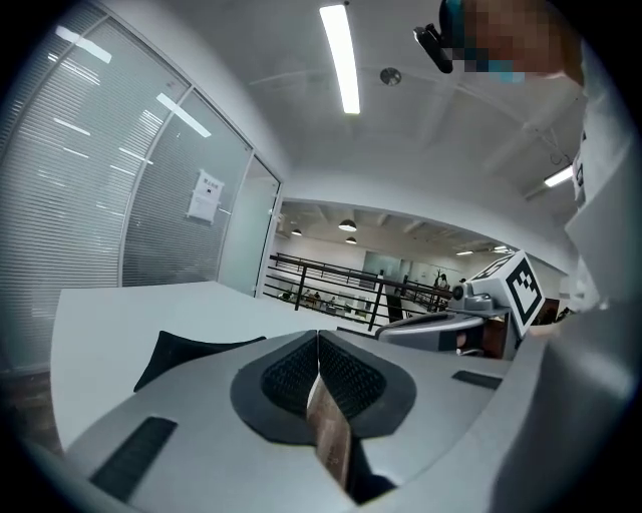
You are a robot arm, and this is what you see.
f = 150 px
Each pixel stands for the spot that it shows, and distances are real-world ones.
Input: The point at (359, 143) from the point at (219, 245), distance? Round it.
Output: 2.7m.
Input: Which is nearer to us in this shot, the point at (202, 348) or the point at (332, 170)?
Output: The point at (202, 348).
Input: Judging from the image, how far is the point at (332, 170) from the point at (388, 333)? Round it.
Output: 2.7m.
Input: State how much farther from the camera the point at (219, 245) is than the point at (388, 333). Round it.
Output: 1.4m.
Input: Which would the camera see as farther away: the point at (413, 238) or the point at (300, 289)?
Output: The point at (413, 238).
